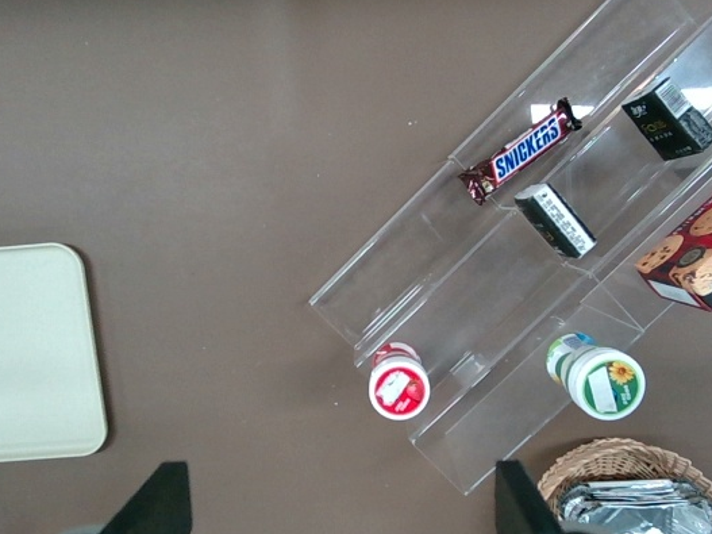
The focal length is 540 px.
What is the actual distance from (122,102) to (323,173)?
23.3 cm

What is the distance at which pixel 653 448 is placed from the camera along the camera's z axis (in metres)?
0.575

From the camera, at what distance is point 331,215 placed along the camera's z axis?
607 millimetres

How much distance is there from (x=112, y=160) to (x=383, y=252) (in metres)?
0.317

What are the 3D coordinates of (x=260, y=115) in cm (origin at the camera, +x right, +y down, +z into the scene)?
(-10.5, -16.7, 60.1)

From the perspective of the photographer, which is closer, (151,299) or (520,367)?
(520,367)

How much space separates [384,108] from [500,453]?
391 mm

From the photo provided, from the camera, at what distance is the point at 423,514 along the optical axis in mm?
629

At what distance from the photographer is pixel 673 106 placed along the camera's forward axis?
437 mm

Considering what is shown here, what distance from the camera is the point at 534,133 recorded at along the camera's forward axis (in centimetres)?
51.1

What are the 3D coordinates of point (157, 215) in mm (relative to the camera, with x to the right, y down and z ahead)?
(-223, -58, 617)

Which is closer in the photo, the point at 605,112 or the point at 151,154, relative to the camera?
the point at 605,112

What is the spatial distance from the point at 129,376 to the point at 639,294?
1.849ft

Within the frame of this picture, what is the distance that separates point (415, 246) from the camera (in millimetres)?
605

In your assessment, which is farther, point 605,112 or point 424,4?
point 424,4

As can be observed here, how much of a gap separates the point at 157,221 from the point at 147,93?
13.8cm

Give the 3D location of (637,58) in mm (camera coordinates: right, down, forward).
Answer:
(299, -221, 567)

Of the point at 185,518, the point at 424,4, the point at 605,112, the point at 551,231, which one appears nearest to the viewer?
the point at 185,518

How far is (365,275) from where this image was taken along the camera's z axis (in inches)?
23.99

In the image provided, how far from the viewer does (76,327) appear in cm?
63.0

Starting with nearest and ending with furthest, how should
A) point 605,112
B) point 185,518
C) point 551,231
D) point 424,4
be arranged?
point 185,518
point 551,231
point 605,112
point 424,4

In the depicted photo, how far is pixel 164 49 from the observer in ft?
1.971

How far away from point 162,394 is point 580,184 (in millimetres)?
533
